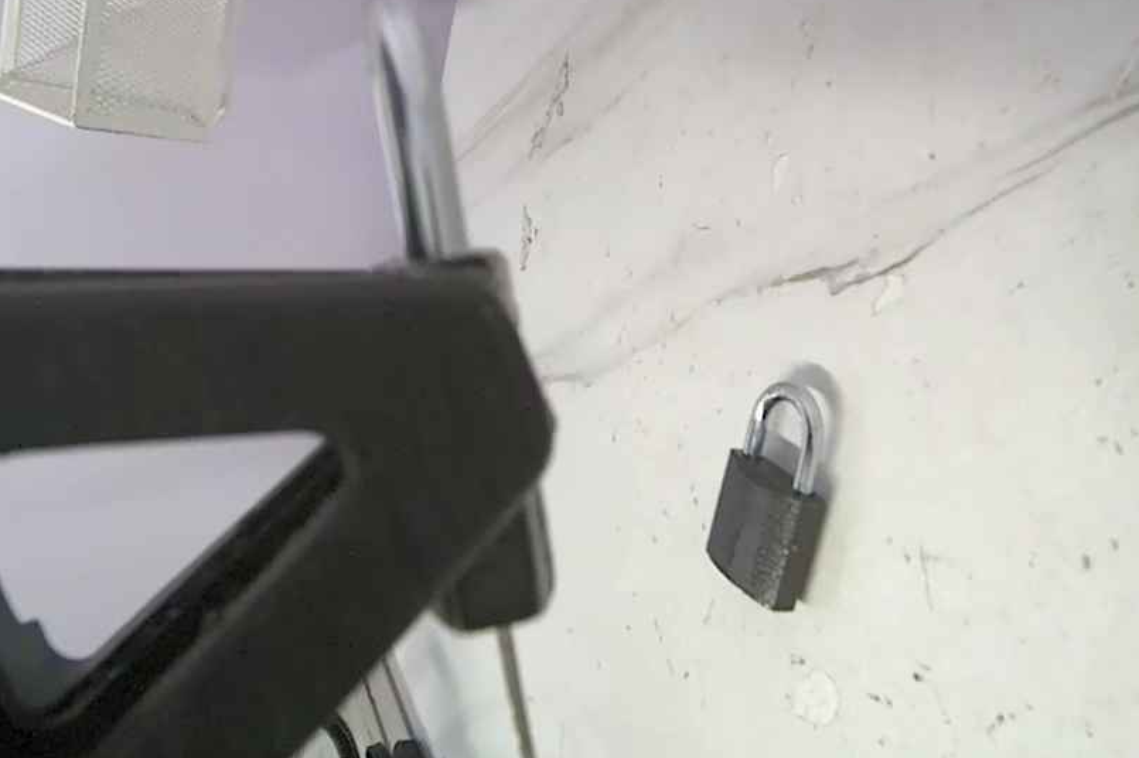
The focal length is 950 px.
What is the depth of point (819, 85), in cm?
25.5
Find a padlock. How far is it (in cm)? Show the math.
Position in the image: (767, 504)
Opposite edges: (723, 480), (824, 507)
Size in the image = √((824 - 723)² + (507 - 480)²) = 105 px
True size ≈ 2.8 cm
Distance = focal length · true size / size in the image = 950 · 2.8 / 105 = 25.3 cm
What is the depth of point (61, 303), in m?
0.06
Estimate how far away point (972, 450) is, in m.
0.20
